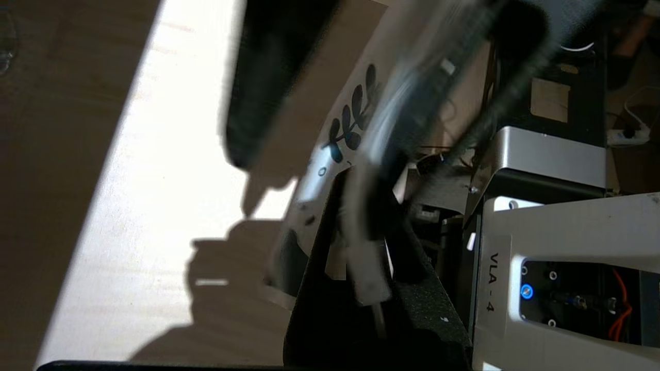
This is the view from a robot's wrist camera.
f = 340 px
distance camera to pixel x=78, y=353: 184 millimetres
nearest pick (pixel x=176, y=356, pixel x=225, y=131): pixel x=176, y=356
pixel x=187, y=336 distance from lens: 199 millimetres
